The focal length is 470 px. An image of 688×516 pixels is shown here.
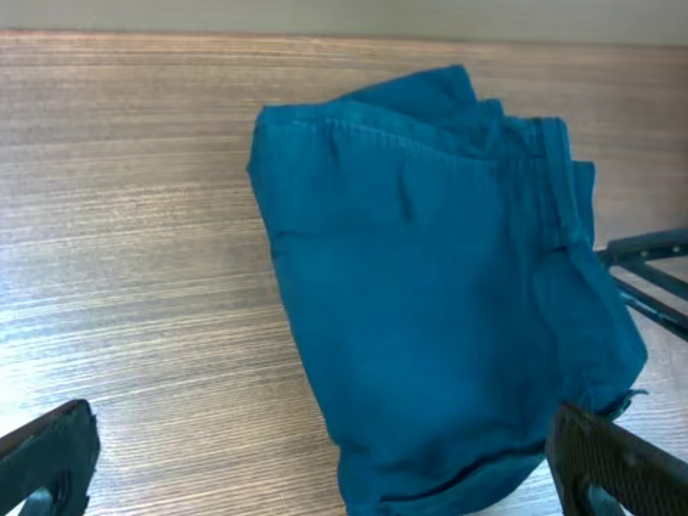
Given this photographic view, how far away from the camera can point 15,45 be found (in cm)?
33.9

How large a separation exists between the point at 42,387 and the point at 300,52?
1.051 ft

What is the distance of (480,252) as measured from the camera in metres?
0.345

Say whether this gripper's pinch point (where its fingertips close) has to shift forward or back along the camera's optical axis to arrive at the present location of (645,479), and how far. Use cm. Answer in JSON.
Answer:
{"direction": "back", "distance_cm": 2.6}

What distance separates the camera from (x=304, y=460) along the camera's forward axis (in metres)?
0.306

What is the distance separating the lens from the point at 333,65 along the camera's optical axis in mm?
402

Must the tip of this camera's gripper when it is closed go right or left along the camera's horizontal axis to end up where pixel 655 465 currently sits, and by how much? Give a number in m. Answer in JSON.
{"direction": "right", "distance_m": 0.050}

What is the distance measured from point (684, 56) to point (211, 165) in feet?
1.706

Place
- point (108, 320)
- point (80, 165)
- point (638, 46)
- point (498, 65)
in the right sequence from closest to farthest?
point (108, 320), point (80, 165), point (498, 65), point (638, 46)

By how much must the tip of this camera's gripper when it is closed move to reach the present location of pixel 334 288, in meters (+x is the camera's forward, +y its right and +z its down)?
(0.219, -0.002, -0.013)

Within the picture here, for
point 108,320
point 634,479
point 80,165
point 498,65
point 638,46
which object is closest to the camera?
point 634,479

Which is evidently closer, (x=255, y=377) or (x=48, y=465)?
(x=48, y=465)

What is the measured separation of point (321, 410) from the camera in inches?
11.84

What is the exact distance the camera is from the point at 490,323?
335 mm

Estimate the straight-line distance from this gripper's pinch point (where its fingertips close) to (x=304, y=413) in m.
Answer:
0.232

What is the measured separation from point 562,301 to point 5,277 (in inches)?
14.88

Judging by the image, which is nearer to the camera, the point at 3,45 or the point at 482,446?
the point at 482,446

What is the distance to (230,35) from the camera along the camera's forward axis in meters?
0.386

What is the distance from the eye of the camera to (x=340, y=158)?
0.321 m

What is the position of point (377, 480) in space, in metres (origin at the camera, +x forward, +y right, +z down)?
(0.290, 0.021, 0.139)

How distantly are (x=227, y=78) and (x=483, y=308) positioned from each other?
269 mm

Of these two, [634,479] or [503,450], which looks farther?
[503,450]

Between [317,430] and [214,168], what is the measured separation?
8.05 inches

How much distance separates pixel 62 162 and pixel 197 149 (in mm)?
94

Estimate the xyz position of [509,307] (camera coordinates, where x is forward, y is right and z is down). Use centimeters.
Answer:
(34.0, 11.9, 3.6)

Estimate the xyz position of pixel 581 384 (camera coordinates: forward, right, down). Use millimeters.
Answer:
(322, 162, 87)

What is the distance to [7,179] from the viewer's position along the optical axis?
31.1 cm
